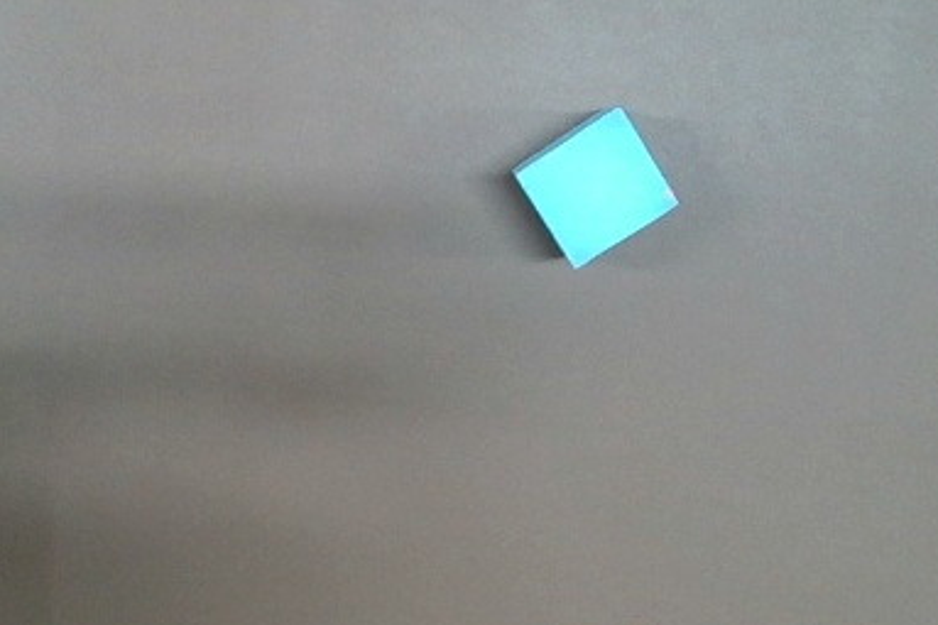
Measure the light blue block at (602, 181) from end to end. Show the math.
Physical size ≈ 6.4 cm
Edges: (540, 222), (649, 152)
Apparent size = √((649 − 540)² + (222 − 152)²) = 130 px
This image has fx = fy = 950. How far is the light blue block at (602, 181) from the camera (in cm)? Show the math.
Distance from the camera = focal length × physical size ÷ apparent size = 950 × 6.4 ÷ 130 = 46.8 cm
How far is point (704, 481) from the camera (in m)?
0.56
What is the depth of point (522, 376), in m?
0.55
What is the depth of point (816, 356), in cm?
53.7
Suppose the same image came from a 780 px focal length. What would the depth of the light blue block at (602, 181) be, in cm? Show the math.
Distance from the camera = focal length × physical size ÷ apparent size = 780 × 6.4 ÷ 130 = 38.4 cm
